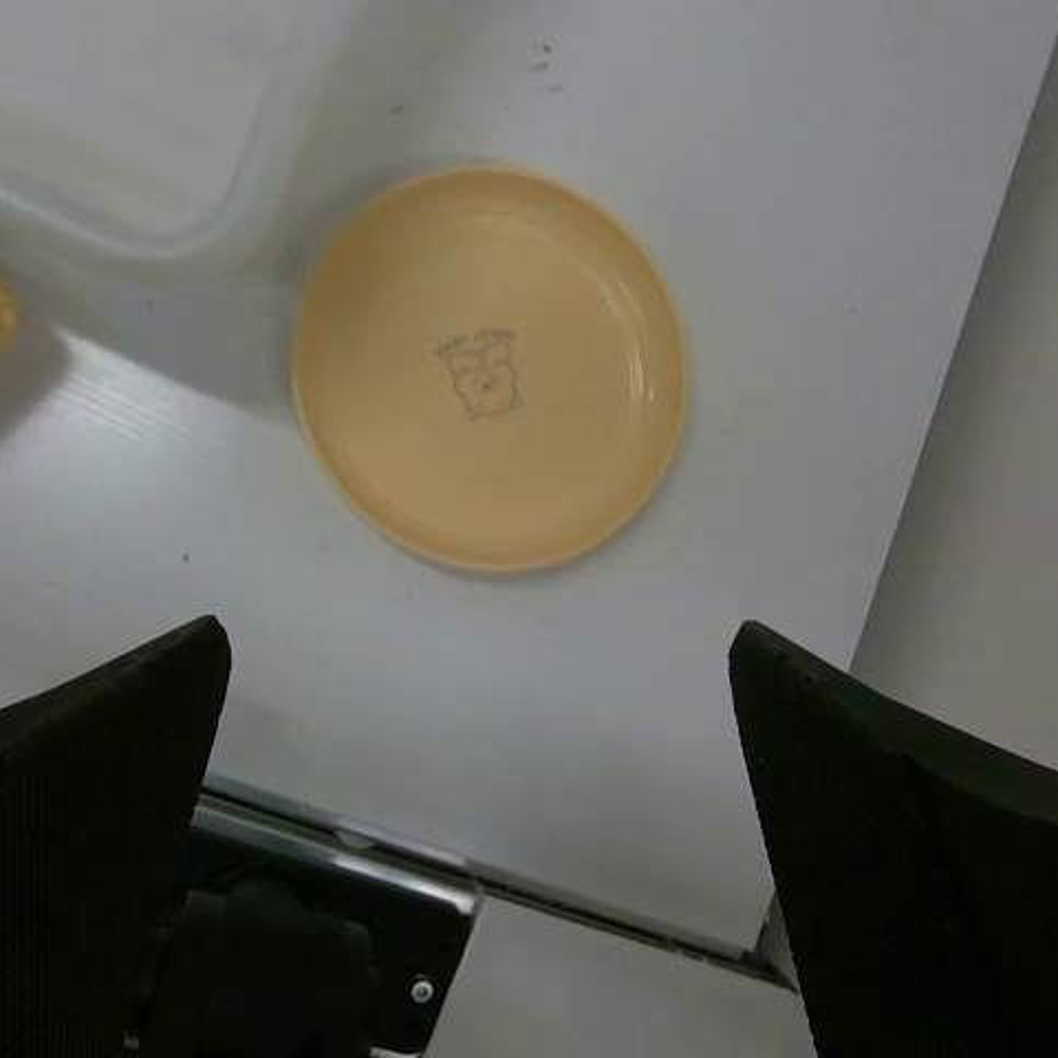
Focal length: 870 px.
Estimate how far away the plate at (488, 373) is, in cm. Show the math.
Physical size ≈ 19.7 cm
Opposite edges: (348, 227), (633, 512)
Apparent size = √((633 - 348)² + (512 - 227)²) = 403 px
Distance = focal length × physical size / apparent size = 870 × 19.7 / 403 = 42.5 cm
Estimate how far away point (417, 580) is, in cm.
43.2
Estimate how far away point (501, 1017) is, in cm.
43.3
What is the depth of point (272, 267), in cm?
41.7
